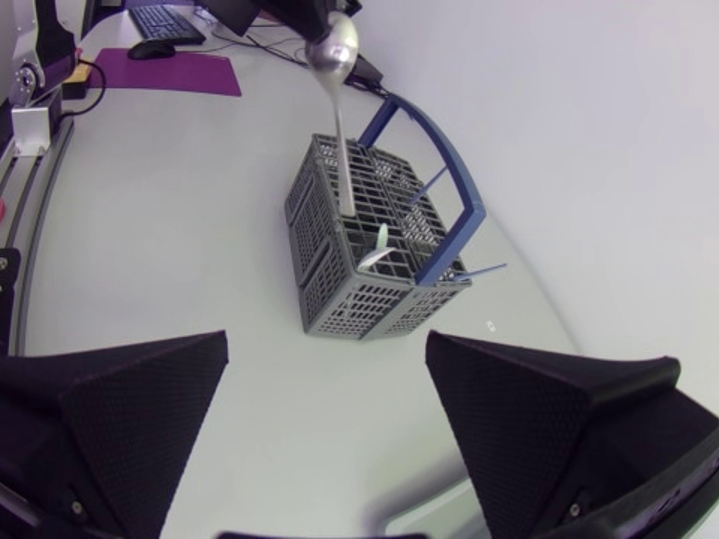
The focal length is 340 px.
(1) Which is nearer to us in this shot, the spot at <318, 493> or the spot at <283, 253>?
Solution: spot at <318, 493>
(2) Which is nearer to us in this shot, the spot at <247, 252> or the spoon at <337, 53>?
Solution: spoon at <337, 53>
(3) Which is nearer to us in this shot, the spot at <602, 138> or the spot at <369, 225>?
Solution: spot at <369, 225>
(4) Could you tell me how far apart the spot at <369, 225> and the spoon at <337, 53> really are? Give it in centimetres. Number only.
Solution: 20.2
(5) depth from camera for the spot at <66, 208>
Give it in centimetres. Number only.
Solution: 28.8
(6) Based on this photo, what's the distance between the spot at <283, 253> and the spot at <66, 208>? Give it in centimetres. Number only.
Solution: 28.5
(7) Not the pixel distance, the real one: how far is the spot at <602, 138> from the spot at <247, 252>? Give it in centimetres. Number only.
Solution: 72.0
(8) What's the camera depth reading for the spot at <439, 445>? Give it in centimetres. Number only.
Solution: 34.8
